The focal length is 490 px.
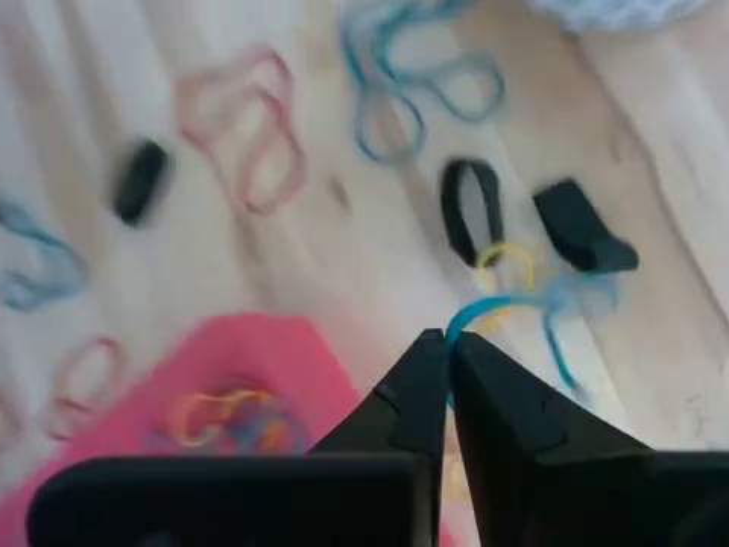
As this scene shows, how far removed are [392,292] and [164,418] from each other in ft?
0.610

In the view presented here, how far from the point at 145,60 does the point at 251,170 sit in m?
0.115

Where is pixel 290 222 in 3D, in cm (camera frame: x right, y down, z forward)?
(-4.2, -3.0, 29.6)

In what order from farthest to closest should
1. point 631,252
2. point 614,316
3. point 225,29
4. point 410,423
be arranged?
1. point 225,29
2. point 614,316
3. point 631,252
4. point 410,423

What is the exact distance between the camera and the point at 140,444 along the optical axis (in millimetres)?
352

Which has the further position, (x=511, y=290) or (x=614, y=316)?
(x=511, y=290)

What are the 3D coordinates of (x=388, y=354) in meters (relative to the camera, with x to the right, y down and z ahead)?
(0.014, 0.045, 0.274)

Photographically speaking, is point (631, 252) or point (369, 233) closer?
point (631, 252)

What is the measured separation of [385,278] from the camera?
273 millimetres

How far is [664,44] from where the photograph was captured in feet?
0.689

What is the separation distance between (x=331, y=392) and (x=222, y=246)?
0.114m

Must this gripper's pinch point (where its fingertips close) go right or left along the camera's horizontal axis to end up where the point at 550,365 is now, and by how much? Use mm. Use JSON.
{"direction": "right", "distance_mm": 71}

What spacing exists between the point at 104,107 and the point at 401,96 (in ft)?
0.723

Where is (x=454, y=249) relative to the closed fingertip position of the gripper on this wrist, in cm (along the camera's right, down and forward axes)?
(2.6, -3.0, 14.5)

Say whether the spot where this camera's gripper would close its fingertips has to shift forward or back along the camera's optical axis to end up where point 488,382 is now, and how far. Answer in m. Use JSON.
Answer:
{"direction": "back", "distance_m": 0.030}

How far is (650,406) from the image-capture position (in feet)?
0.716

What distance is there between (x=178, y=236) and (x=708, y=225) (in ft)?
0.988

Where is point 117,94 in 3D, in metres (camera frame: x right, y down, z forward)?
(-0.167, -0.122, 0.351)

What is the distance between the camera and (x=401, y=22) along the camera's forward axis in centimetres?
26.3

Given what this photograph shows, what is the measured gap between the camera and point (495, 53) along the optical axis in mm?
243

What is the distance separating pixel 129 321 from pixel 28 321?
0.337 ft

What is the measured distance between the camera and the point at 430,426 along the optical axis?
0.065 m

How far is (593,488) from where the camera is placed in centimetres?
4.4

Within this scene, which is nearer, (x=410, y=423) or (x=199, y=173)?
(x=410, y=423)

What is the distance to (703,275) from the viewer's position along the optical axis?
20.7 cm

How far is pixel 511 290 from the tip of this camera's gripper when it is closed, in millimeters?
146

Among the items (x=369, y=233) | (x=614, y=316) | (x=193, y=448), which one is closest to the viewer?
(x=614, y=316)
